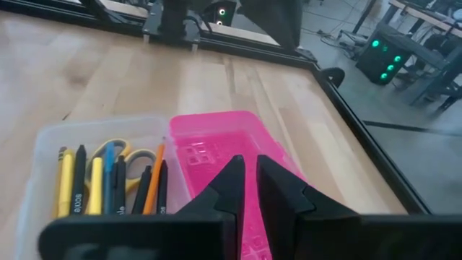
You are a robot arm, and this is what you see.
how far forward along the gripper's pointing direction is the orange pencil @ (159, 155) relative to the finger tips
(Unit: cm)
15.2 cm
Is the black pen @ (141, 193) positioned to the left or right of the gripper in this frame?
left
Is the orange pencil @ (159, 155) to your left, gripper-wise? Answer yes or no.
yes
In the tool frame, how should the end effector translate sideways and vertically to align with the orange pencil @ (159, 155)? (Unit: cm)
9.4 cm to the left / 7.1 cm down
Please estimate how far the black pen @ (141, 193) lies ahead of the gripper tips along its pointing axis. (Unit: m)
0.106 m
